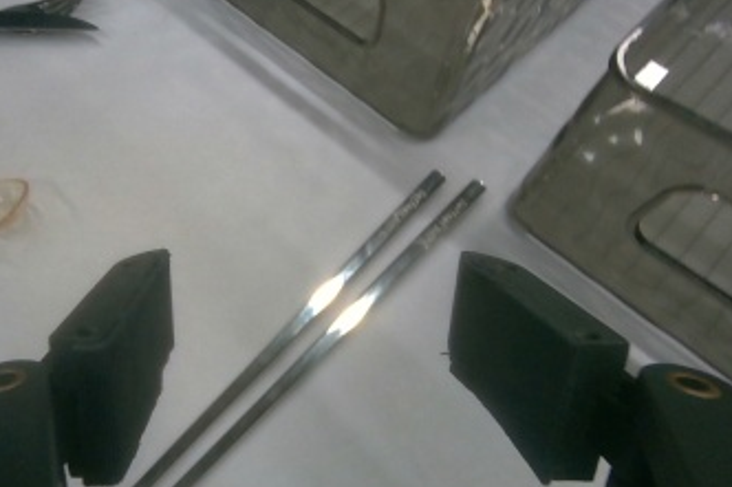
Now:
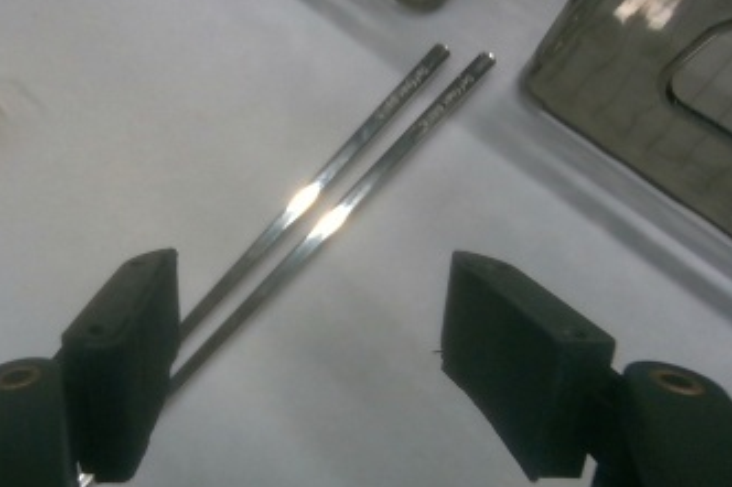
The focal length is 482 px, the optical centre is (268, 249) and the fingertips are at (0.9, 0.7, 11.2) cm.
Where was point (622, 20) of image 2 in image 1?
[595, 163]
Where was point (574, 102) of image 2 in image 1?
[556, 229]
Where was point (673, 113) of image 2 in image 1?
[640, 247]
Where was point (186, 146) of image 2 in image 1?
[207, 250]
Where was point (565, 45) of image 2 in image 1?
[547, 178]
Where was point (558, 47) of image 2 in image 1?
[542, 179]
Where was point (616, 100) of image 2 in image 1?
[592, 230]
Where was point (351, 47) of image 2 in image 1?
[358, 168]
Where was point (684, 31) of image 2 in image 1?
[644, 180]
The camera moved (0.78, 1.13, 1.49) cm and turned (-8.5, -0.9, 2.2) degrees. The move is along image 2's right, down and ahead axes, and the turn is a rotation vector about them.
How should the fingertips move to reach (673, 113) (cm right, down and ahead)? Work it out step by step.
In image 1: (640, 247)
Lens distortion: small
With the camera's turn undone = (640, 247) rotated by (8.5, 0.9, -2.2) degrees = (656, 160)
Shift in y = 160 − 113 = 47 px
Pixels from centre = 160 − 249 = -89 px
Depth = (focal length × move down − pixels from centre × move ahead) ÷ shift = (482 × 1.13 − (-89) × 1.49) ÷ 47 = (544.66 − (-132.61)) ÷ 47 = 677.27 ÷ 47 = 14.4 cm
Right of the camera ≈ 12.3 cm
Down from the camera ≈ -4.1 cm
From the fingertips = (right, down, depth) − fingertips = (12.3, -4.1, 14.4) − (0.9, 0.7, 11.2) = (11.4, -4.8, 3.2) cm
Would closing now pinch that exact spot? no
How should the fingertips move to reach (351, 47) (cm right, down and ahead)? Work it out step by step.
In image 1: (358, 168)
Lens distortion: small
With the camera's turn undone = (358, 168) rotated by (8.5, 0.9, -2.2) degrees = (365, 88)
Shift in y = 88 − 47 = 41 px
Pixels from centre = 88 − 249 = -161 px
Depth = (focal length × move down − pixels from centre × move ahead) ÷ shift = (482 × 1.13 − (-161) × 1.49) ÷ 41 = (544.66 − (-239.89)) ÷ 41 = 784.55 ÷ 41 = 19.1 cm
Right of the camera = (x − centre x) × depth ÷ focal length = (351 − 268) × 19.1 ÷ 482 = 3.3 cm
Down from the camera = (y − centre y) × depth ÷ focal length = (47 − 249) × 19.1 ÷ 482 = -8.0 cm
From the fingertips = (right, down, depth) − fingertips = (3.3, -8.0, 19.1) − (0.9, 0.7, 11.2) = (2.4, -8.7, 7.9) cm
Would closing now pinch that exact spot? no
